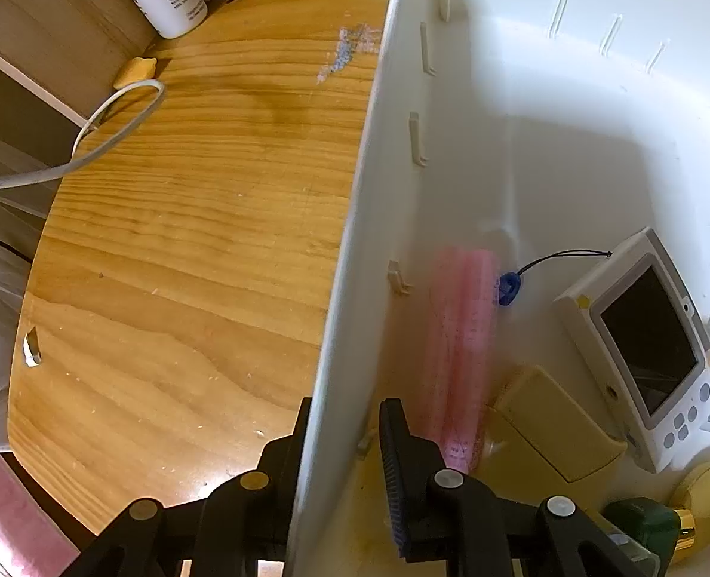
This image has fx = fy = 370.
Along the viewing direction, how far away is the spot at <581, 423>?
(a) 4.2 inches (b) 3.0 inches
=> a
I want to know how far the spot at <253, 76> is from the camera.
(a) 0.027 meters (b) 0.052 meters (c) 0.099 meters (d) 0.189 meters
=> d
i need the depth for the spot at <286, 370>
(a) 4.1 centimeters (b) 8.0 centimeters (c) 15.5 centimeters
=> c
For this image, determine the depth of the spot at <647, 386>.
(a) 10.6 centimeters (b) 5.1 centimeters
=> a
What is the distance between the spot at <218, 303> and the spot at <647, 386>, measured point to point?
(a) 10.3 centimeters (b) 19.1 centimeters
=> b
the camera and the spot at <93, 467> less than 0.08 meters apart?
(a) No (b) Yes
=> a
